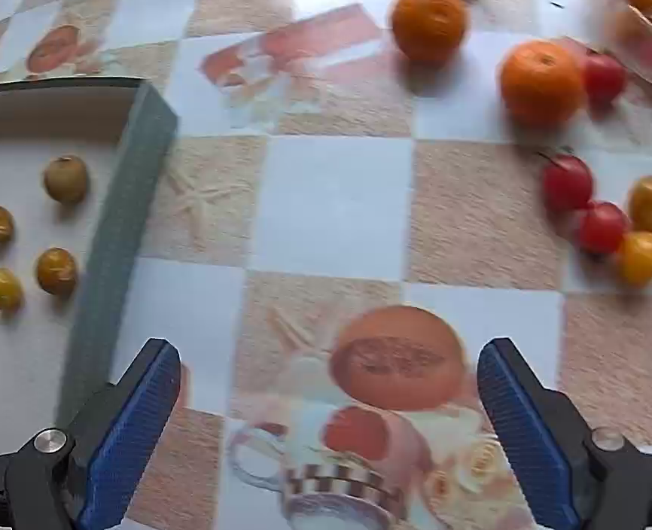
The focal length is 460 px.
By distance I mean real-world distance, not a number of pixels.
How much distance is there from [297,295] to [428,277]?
0.053 m

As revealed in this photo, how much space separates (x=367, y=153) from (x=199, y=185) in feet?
0.262

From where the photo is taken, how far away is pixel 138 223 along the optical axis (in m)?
0.204

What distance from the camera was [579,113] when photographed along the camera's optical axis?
18.2 cm

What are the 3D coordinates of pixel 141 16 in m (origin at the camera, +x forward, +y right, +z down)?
(0.246, -0.118, -0.155)

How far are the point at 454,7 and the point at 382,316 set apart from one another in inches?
5.36

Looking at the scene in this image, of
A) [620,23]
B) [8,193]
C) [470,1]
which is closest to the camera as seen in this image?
[620,23]

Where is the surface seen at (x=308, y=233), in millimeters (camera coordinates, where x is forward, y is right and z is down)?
(195, -7, -13)

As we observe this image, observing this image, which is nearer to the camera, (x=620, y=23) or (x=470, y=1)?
(x=620, y=23)

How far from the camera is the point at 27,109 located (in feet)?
0.756

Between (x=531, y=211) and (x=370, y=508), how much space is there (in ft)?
0.450

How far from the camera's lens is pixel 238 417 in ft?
0.603

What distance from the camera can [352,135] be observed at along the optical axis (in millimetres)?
201

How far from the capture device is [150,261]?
207 millimetres

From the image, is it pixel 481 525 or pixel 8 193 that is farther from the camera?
pixel 8 193

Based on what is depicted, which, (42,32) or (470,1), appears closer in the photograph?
(470,1)

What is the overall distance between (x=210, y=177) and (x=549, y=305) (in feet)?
0.525

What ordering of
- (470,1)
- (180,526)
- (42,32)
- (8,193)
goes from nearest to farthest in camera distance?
(180,526) < (470,1) < (8,193) < (42,32)

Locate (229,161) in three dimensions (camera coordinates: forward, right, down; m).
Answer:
(0.210, -0.046, -0.048)

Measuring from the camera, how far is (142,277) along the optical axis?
20.6cm

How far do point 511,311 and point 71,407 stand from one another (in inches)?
7.27

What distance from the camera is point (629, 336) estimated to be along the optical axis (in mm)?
159

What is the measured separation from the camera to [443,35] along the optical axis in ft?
0.581
